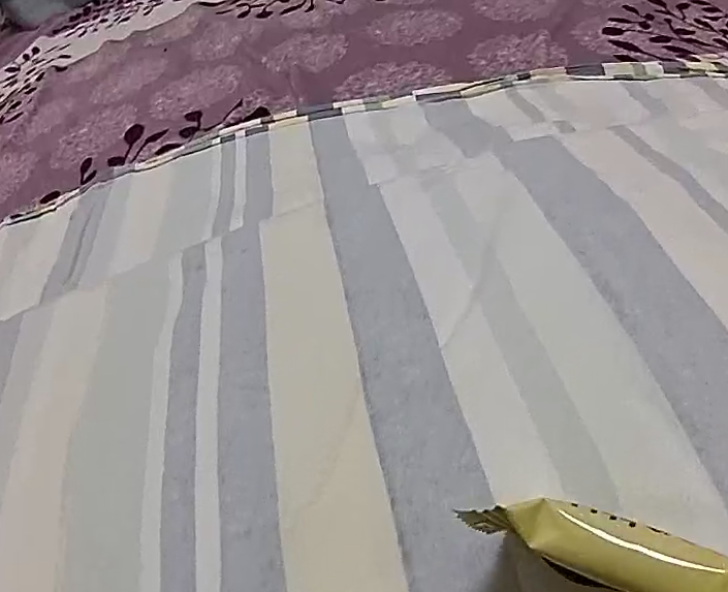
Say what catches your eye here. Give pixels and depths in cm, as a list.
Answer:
- pale yellow bar (659, 571): 10.8 cm

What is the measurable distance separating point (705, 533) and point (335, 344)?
5.27 inches

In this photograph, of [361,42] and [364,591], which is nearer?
[364,591]

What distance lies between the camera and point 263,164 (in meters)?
0.441

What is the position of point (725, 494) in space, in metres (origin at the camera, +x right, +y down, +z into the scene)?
(0.095, 0.048, 0.141)

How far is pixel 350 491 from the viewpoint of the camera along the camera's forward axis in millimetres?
170

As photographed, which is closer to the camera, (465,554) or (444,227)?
(465,554)

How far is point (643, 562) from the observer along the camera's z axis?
0.363 ft

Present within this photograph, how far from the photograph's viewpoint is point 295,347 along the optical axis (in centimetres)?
22.3

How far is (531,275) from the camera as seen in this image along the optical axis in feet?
0.731

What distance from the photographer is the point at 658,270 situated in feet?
0.691

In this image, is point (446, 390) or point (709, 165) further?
point (709, 165)

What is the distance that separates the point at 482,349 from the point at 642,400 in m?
0.053

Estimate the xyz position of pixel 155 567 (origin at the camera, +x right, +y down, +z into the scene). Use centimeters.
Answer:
(-6.1, 7.5, 16.4)

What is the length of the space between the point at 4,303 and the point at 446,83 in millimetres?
375

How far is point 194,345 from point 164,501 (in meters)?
0.072

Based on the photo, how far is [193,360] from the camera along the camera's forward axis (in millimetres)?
232

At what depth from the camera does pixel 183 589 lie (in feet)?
0.513
